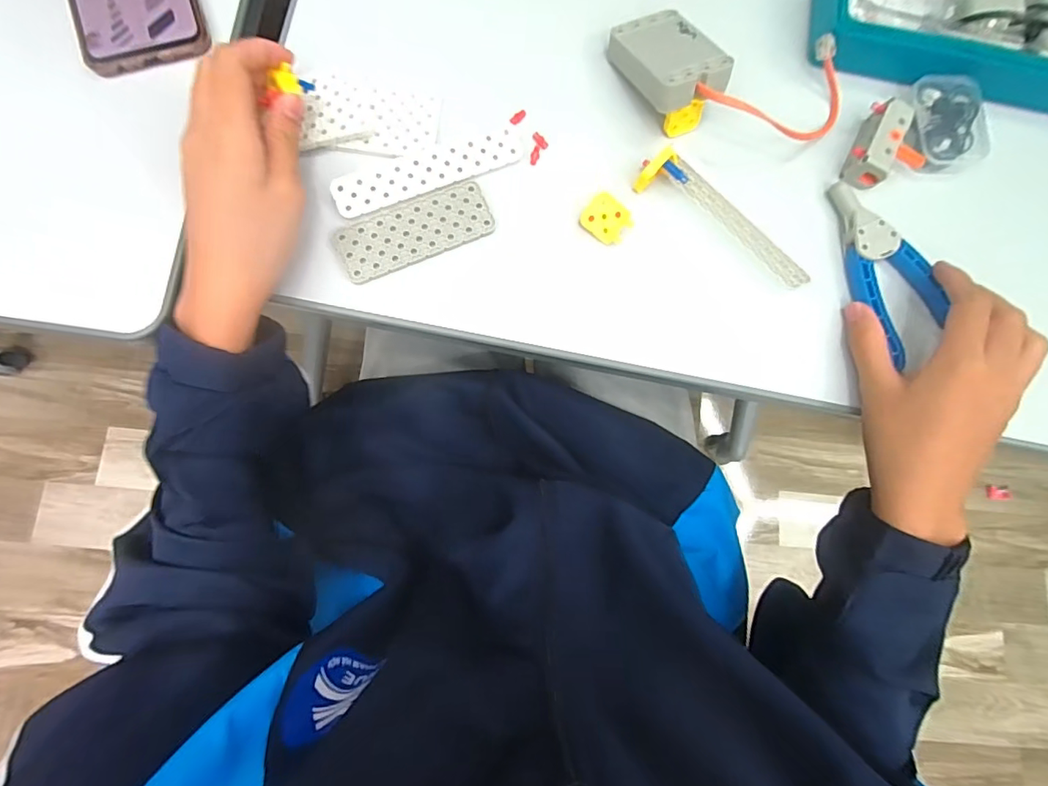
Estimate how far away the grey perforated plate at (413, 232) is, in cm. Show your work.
Edge pixels: (340, 259), (487, 202)
True size ≈ 10.1 cm
Size in the image = √((487 − 340)² + (259 − 202)²) = 158 px
Focal length ≈ 510 px
Distance = focal length × true size ÷ size in the image = 510 × 10.1 ÷ 158 = 32.6 cm
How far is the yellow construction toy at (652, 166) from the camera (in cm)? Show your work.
Edge pixels: (673, 147), (632, 189)
True size ≈ 3.8 cm
Size in the image = √((673 − 632)² + (189 − 147)²) = 59 px
Distance = focal length × true size ÷ size in the image = 510 × 3.8 ÷ 59 = 32.8 cm
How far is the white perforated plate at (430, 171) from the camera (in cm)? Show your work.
Edge pixels: (333, 202), (530, 136)
True size ≈ 13.5 cm
Size in the image = √((530 − 333)² + (202 − 136)²) = 208 px
Distance = focal length × true size ÷ size in the image = 510 × 13.5 ÷ 208 = 33.1 cm
